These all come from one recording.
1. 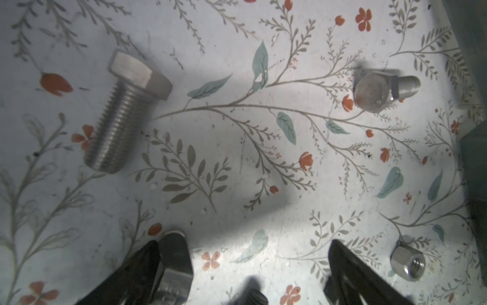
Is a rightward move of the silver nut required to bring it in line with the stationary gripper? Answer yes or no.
No.

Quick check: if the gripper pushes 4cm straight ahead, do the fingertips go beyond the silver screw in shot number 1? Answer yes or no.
No.

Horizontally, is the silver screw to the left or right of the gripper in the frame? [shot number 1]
right

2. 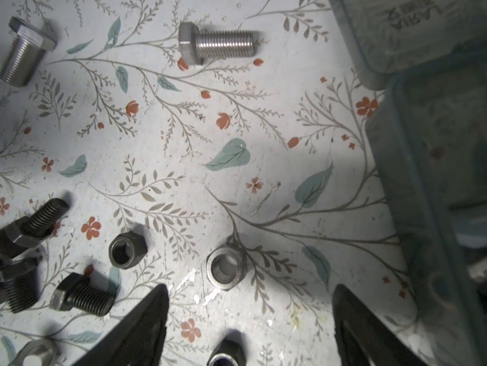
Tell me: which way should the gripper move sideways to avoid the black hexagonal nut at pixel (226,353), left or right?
right

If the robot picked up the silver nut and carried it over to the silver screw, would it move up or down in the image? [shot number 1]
up

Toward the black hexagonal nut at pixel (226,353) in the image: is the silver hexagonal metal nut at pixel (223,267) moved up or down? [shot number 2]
down

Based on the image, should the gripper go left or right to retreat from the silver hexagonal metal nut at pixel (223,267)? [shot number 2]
right

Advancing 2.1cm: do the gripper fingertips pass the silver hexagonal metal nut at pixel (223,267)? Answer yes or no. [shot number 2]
No.

